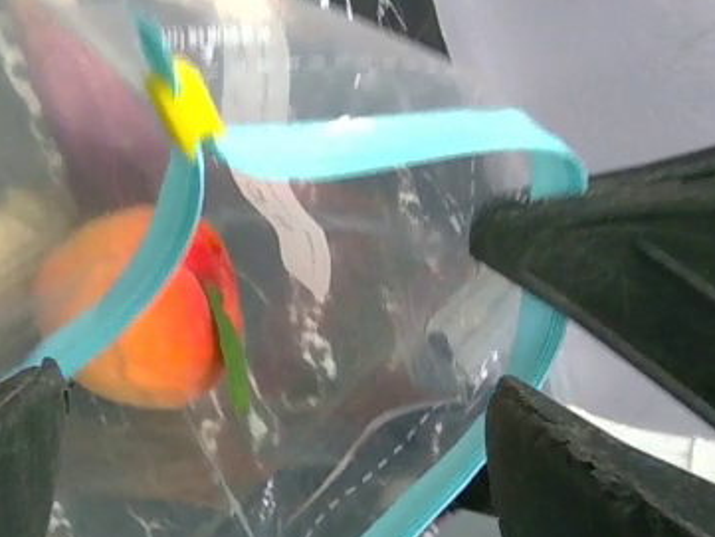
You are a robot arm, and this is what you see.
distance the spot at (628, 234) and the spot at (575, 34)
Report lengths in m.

0.577

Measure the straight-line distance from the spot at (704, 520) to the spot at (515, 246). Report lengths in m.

0.124

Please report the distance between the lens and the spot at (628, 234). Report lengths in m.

0.196

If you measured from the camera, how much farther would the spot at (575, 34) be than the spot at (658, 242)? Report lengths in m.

0.533

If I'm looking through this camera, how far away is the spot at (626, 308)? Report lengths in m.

0.203

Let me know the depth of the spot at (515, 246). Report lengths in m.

0.203

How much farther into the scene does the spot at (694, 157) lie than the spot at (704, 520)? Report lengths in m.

0.130

